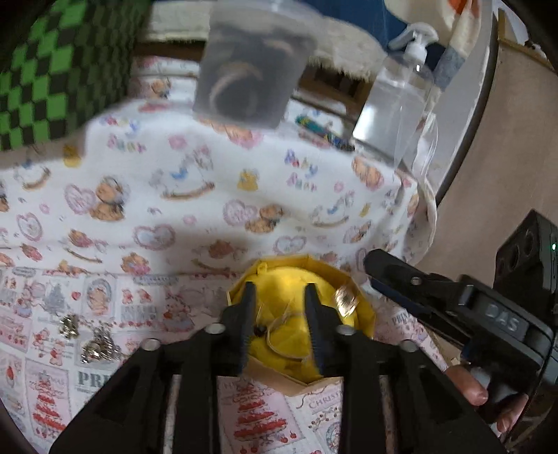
The point at [320, 286] is farther from the camera than the point at [217, 123] by 6.9 cm.
The distance between the camera and the point at [375, 75] comes out to 17.8 cm.
The distance from the camera to the point at [244, 341] is 7.3 cm.
The point at [344, 306] has a depth from the camera of 17.7 cm.
The z-distance from the camera to the point at [121, 297] is 14.7 cm.
Seen from the camera, the point at [151, 249] lies at a depth of 16.0 cm.
